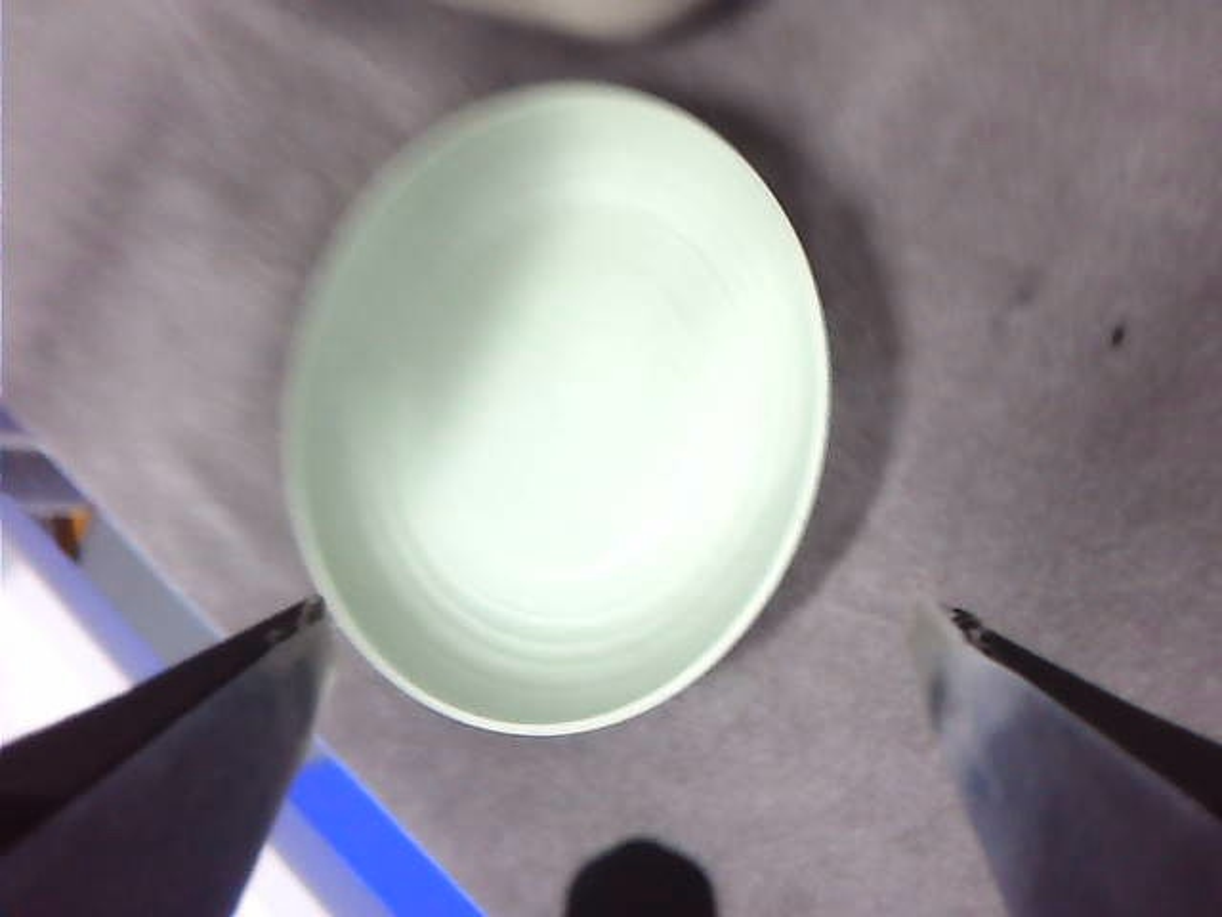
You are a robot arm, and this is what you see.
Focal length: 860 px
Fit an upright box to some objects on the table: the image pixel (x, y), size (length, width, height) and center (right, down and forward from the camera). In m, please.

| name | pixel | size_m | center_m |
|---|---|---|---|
| light green bowl | [558, 390] | [0.196, 0.193, 0.024] | [-0.024, -0.015, 0.279] |

